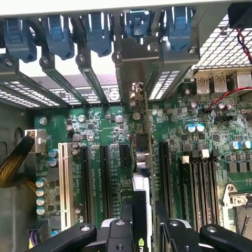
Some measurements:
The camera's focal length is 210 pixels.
Operator: What distance separates the spot at (212, 199) from the camera, in meters? Digits only.
Robot: 0.210
Operator: Can you tell how far the motherboard seen at (105, 126) is from the camera, in meters? Digits only.
Robot: 0.221
Operator: What's the distance from my viewpoint to the blue retention clips seen at (58, 37), in meters? Digits only.
Robot: 0.101
Operator: Camera distance of the spot at (64, 91), in meters? Digits only.
Robot: 0.172
Operator: Figure out whether the spot at (63, 90) or the spot at (143, 116) is nearer the camera.
Robot: spot at (63, 90)
Operator: Compared with the spot at (159, 72), is the spot at (207, 209) farther from the camera?
Robot: Yes
Operator: what is distance of the spot at (32, 98) to the camera
Give it in meters. Digits only.
Robot: 0.176
